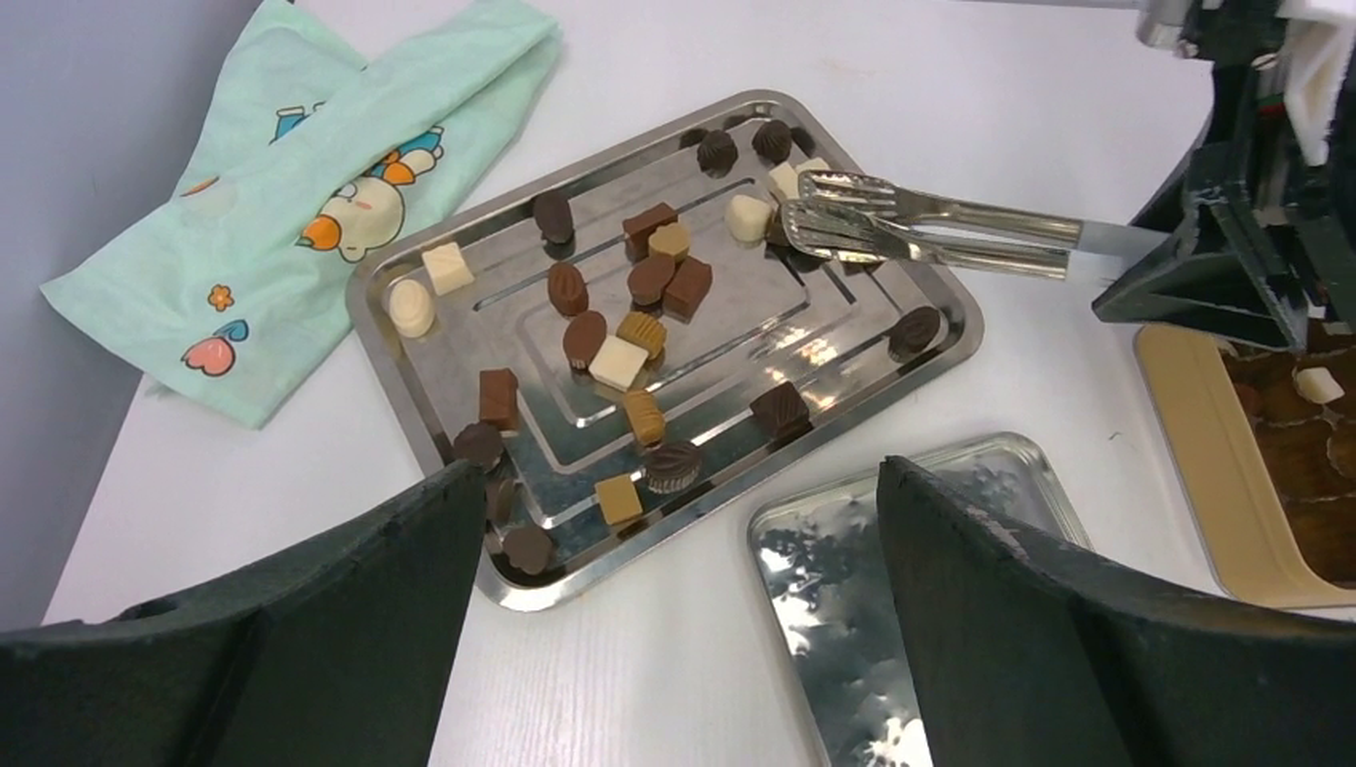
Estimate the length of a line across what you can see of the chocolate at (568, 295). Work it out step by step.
True size ≈ 3.5 cm
Edge pixels: (560, 262), (573, 315)
Size in the image = √((573 − 560)² + (315 − 262)²) = 55 px
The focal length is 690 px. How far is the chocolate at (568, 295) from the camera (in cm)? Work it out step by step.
Distance = focal length × true size ÷ size in the image = 690 × 3.5 ÷ 55 = 43.9 cm
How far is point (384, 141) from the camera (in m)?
0.447
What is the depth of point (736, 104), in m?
0.511
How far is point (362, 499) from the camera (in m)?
0.391
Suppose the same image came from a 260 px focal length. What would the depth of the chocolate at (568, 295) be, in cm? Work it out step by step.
Distance = focal length × true size ÷ size in the image = 260 × 3.5 ÷ 55 = 16.5 cm
